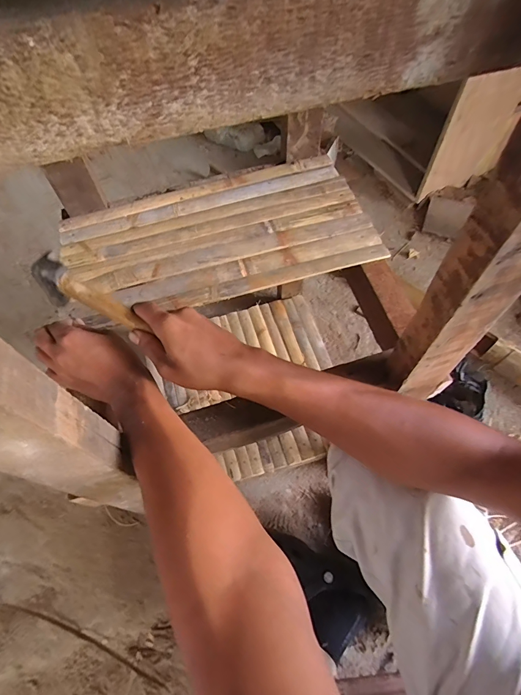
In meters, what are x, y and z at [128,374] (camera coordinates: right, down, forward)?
(-0.141, 0.029, 0.384)

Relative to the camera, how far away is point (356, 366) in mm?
425

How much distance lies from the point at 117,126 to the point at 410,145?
1275mm

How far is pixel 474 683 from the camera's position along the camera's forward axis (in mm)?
347

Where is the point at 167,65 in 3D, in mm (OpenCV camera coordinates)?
(-32, -96, 123)

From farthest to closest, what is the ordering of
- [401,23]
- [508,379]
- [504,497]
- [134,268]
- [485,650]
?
1. [508,379]
2. [134,268]
3. [485,650]
4. [504,497]
5. [401,23]

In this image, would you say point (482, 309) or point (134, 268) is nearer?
point (482, 309)

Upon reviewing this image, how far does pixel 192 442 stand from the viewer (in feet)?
1.04

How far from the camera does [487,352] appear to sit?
83.3 centimetres

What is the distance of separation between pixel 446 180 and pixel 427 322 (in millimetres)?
1010

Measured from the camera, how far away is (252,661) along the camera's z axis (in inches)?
6.81

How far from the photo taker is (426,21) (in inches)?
5.32

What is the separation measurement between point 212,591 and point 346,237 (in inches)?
17.81

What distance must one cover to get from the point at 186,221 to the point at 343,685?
2.528ft

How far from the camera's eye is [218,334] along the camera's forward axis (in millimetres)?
364

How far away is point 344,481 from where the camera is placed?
39.1 centimetres

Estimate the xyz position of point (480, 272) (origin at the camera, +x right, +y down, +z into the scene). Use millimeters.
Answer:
(145, -49, 239)

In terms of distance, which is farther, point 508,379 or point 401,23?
point 508,379

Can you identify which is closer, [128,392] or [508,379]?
[128,392]

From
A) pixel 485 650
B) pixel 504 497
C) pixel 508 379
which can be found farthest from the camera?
pixel 508 379

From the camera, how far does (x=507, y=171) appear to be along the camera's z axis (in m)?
0.20
